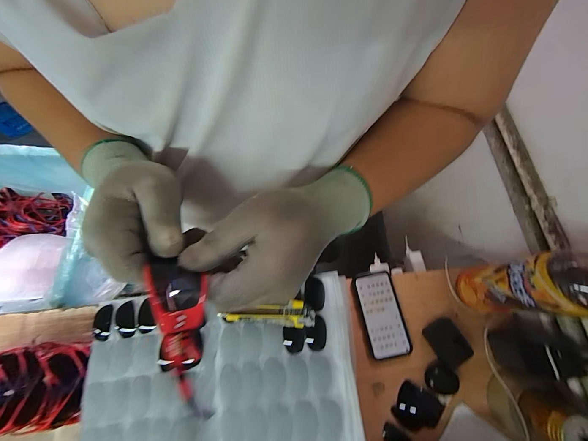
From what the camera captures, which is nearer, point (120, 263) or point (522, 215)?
point (120, 263)

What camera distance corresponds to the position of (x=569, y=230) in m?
0.42

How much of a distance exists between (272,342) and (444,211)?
616 millimetres

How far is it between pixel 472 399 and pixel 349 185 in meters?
0.55

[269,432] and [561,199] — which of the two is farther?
[561,199]

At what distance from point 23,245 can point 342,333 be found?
3.689ft

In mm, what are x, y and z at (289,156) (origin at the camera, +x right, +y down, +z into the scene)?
(-4, -58, 234)

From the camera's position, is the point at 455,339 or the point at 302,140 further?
the point at 455,339

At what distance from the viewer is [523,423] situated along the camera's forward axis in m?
0.42

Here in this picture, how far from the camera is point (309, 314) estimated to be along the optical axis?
1.305ft

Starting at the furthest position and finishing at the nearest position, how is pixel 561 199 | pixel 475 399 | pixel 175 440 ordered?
pixel 475 399
pixel 561 199
pixel 175 440

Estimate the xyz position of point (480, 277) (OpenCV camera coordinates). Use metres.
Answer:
(0.343, 0.105, 0.472)

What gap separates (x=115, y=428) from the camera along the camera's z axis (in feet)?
1.23

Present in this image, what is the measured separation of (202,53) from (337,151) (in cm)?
13.4

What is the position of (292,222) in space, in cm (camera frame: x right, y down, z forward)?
(-0.1, 0.2, 18.8)

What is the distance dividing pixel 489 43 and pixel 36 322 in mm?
866

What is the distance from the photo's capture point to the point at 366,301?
52.6cm

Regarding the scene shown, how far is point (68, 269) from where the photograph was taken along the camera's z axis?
2.068 feet

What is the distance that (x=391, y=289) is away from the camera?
0.53 m

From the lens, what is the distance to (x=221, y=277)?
0.18m

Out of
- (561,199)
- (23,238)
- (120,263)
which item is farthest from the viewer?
(23,238)

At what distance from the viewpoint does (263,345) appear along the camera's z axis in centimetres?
40.9

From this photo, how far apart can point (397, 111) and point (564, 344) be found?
0.48m
